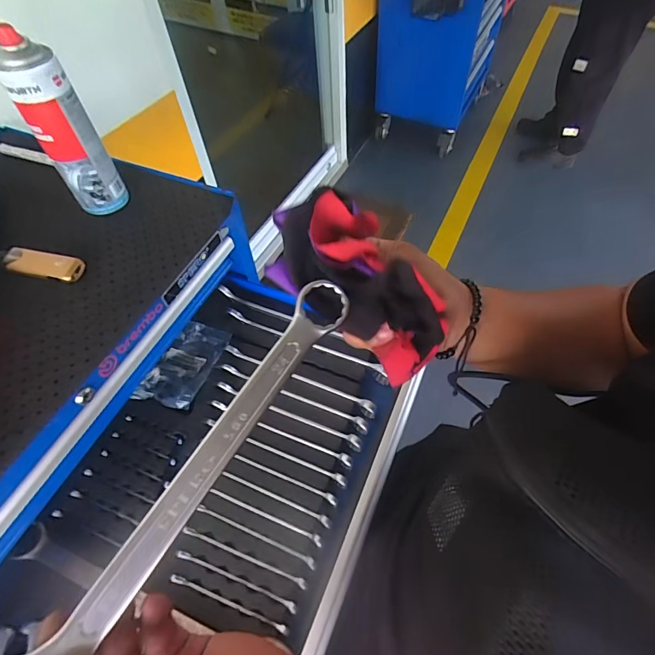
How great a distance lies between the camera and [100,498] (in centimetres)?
55.4

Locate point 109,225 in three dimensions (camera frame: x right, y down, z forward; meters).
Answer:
(-0.302, -0.144, 0.608)

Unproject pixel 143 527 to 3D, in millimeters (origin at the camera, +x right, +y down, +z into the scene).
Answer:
(-92, 102, 221)

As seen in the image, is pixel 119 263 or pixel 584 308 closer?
pixel 584 308

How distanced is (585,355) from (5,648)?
0.656 m

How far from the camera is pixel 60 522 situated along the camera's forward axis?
538 mm

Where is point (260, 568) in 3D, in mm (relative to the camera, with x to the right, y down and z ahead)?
(-77, 283, 500)

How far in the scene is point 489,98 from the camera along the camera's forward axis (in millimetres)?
2376

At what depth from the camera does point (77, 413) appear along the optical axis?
48.3 centimetres

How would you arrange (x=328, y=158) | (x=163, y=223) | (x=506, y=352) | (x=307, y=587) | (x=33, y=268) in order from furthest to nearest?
(x=328, y=158) → (x=163, y=223) → (x=33, y=268) → (x=307, y=587) → (x=506, y=352)

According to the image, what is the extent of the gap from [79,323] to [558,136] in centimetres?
219.1

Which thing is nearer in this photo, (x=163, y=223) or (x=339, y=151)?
(x=163, y=223)

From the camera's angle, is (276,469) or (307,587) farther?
(276,469)

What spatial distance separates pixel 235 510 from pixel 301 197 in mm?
1566

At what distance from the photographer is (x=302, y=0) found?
1691 millimetres

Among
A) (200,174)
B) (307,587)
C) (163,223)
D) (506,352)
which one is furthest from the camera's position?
(200,174)

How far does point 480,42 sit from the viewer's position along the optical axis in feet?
6.431

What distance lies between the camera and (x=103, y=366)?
19.59 inches

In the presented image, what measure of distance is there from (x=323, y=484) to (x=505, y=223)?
211.3 cm

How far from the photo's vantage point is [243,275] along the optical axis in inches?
28.78

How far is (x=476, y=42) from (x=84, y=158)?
204.3 centimetres

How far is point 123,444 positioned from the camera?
1.935ft

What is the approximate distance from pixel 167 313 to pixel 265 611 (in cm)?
37.8
